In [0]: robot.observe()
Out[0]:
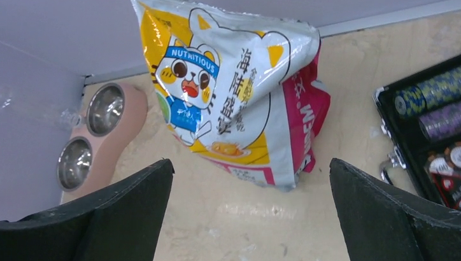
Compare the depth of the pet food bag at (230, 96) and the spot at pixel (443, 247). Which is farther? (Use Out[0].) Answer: pet food bag at (230, 96)
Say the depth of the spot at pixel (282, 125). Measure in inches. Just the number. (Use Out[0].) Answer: 13.1
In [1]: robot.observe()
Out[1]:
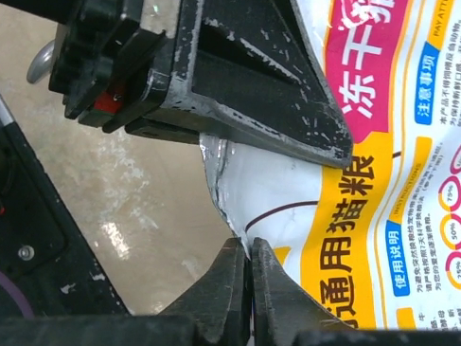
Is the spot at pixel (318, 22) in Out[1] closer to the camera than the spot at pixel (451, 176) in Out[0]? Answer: Yes.
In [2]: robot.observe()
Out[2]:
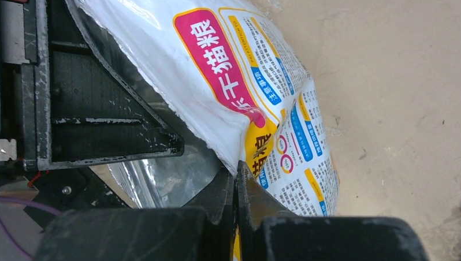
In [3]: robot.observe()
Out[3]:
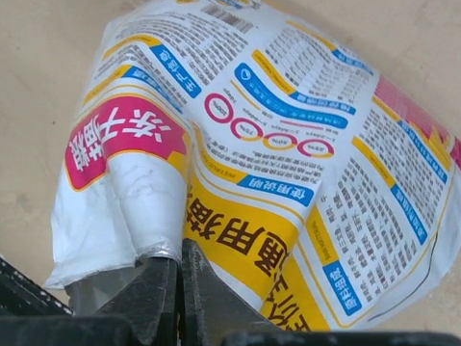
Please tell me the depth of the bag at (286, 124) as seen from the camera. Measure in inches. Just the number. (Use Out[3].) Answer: 8.9
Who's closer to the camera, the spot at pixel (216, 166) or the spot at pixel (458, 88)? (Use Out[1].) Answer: spot at pixel (216, 166)
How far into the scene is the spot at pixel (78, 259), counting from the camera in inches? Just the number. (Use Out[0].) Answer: 2.8
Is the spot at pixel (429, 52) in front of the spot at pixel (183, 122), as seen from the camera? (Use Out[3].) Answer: No.
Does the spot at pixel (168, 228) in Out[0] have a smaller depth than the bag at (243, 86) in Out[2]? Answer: No.
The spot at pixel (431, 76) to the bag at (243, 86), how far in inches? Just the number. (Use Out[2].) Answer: 15.8
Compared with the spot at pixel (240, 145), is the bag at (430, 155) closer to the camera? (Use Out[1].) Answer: No.
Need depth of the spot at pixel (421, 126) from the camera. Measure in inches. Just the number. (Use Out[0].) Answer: 13.7
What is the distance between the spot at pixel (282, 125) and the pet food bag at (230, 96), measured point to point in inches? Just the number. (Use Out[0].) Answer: 2.9
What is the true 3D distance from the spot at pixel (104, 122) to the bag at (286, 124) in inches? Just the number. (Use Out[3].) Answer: 3.9
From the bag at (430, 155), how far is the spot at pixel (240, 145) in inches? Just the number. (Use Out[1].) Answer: 3.3
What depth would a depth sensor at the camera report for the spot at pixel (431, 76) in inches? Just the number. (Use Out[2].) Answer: 15.6
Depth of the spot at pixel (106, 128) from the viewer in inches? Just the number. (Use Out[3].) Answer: 6.5
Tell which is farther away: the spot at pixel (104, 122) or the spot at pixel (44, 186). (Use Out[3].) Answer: spot at pixel (44, 186)
